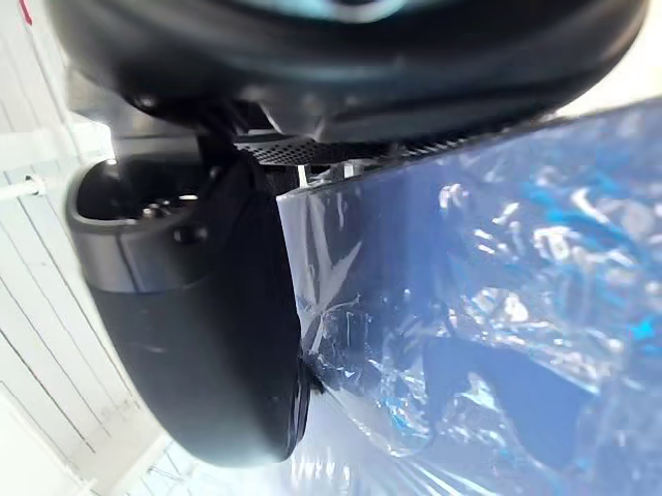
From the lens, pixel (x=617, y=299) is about 4.4 cm away.
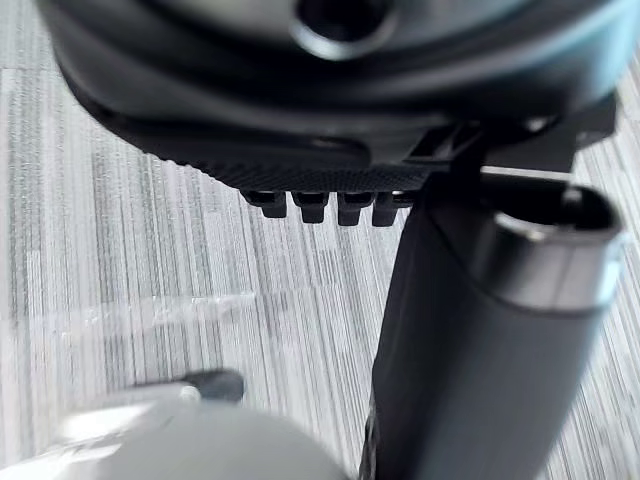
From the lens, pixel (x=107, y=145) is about 55.3 cm away.
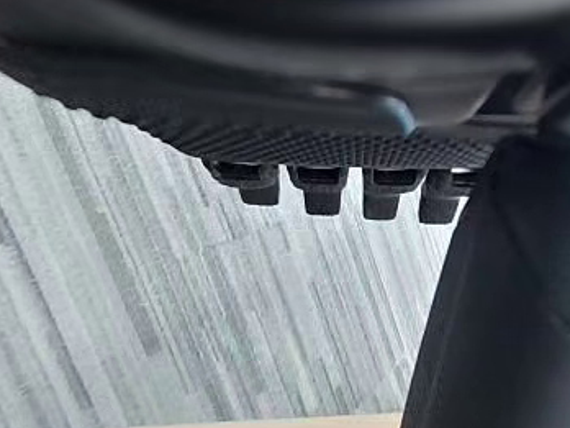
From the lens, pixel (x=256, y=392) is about 93.0 cm away.
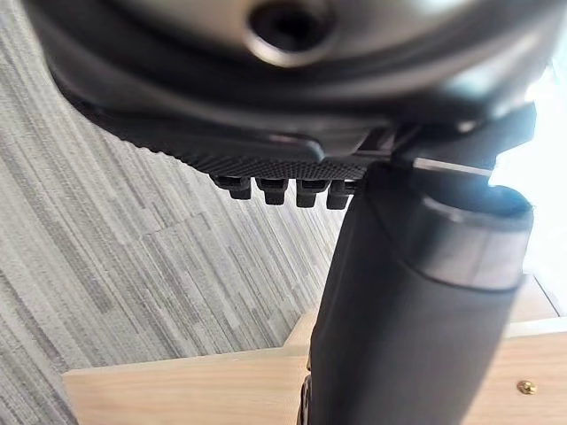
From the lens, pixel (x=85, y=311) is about 58.8 cm away.
